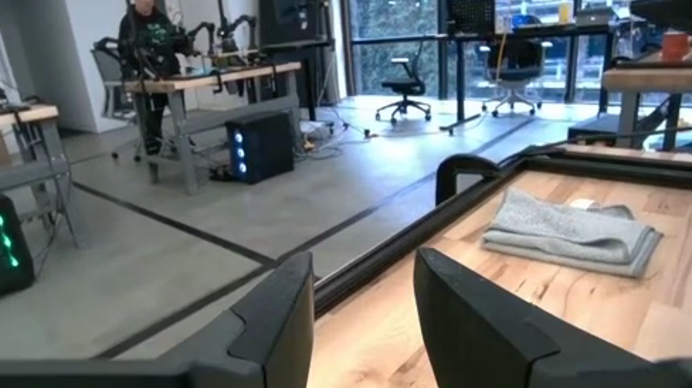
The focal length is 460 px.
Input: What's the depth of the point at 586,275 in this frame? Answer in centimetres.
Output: It's 46.6 cm away.
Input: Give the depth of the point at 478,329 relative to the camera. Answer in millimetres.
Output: I'd say 74 mm.
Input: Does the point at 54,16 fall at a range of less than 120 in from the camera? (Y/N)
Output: N
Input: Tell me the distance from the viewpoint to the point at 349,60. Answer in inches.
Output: That's 226.5 in.
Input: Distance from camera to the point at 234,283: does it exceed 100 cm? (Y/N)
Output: Y
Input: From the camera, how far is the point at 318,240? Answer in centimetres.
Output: The camera is 258.2 cm from the point at 318,240.
